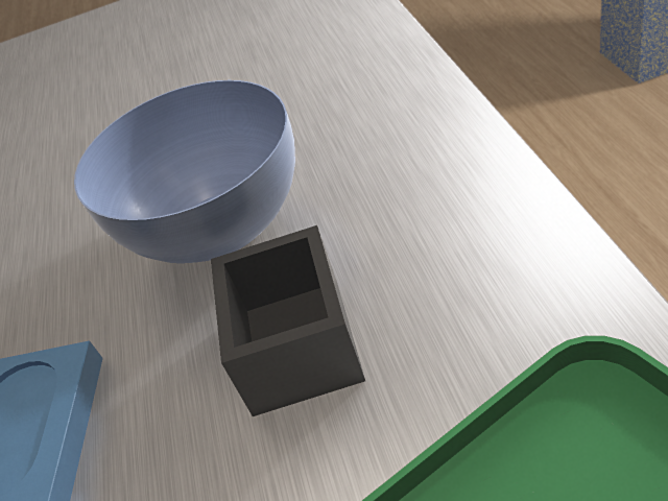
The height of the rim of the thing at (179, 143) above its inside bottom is 75 mm.
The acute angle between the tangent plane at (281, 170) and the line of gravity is 5 degrees.
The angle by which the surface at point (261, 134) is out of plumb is 24 degrees.
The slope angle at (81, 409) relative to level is 90 degrees.
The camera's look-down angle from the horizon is 43 degrees.
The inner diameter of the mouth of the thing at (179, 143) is 148 mm.
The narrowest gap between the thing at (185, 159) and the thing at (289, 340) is 19 mm.
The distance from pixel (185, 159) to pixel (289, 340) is 241 mm.
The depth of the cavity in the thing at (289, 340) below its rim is 44 mm.
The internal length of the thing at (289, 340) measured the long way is 66 mm.
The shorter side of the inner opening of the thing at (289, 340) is 52 mm.
